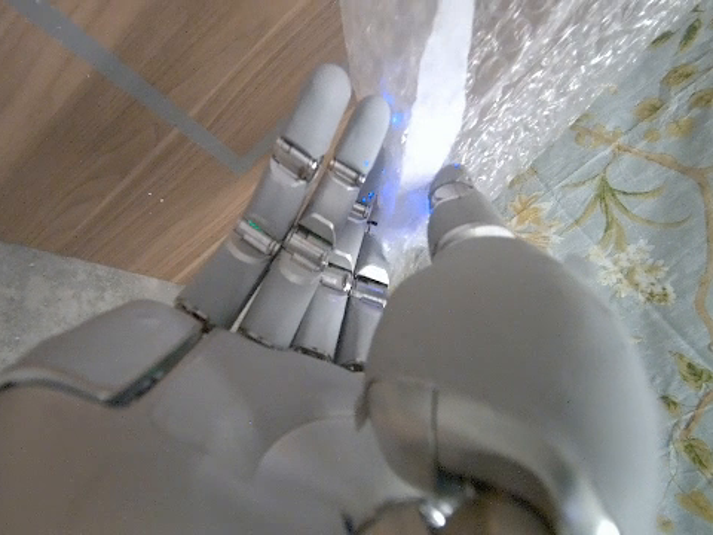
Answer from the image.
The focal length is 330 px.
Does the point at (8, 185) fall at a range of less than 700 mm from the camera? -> Yes
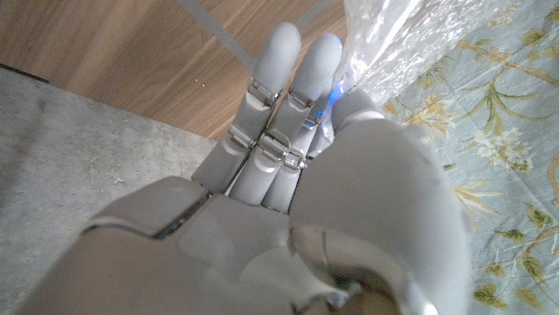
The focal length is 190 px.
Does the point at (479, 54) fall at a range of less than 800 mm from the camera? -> Yes
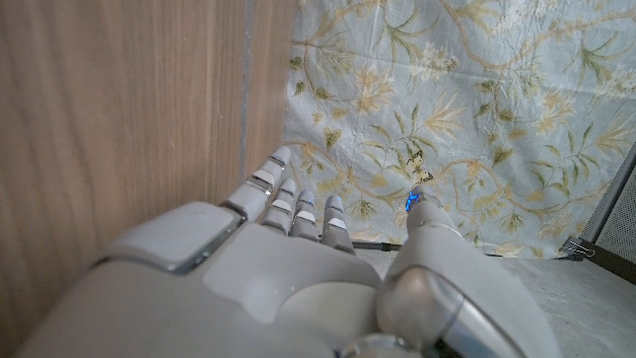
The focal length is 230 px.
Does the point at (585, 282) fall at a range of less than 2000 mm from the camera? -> Yes
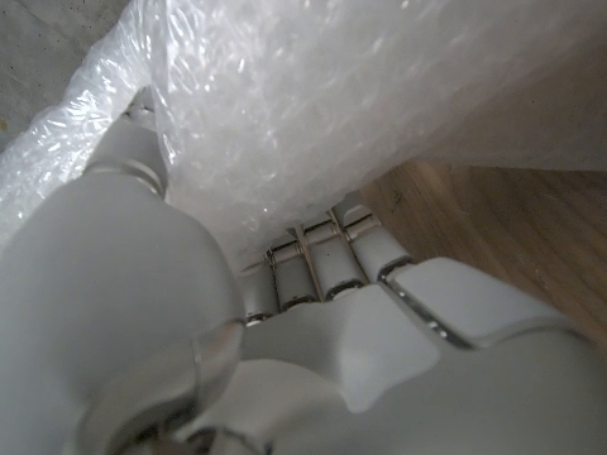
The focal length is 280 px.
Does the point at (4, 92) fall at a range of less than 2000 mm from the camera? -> Yes
